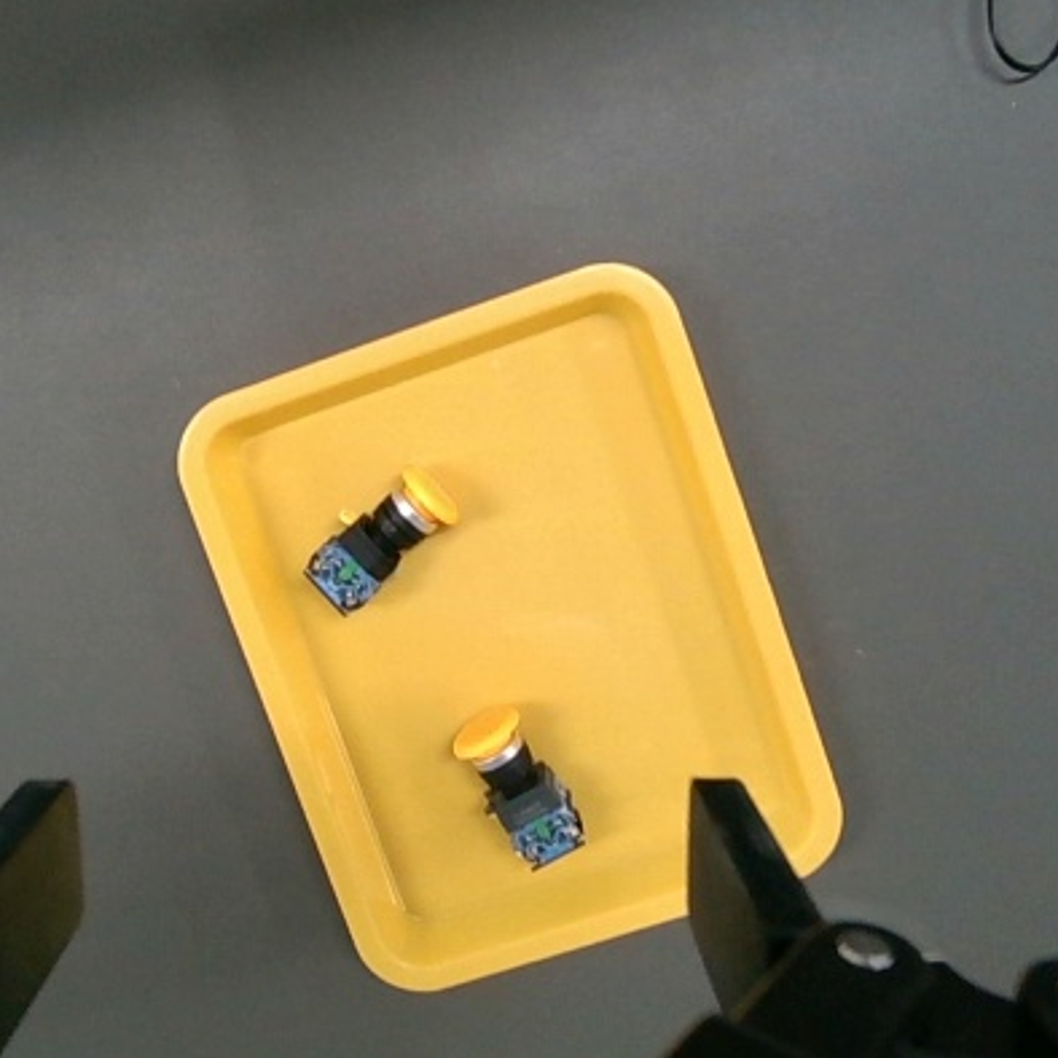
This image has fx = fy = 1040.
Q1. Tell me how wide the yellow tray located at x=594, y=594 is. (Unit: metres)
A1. Roughly 0.265 metres.

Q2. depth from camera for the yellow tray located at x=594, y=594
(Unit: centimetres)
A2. About 55.6 centimetres from the camera.

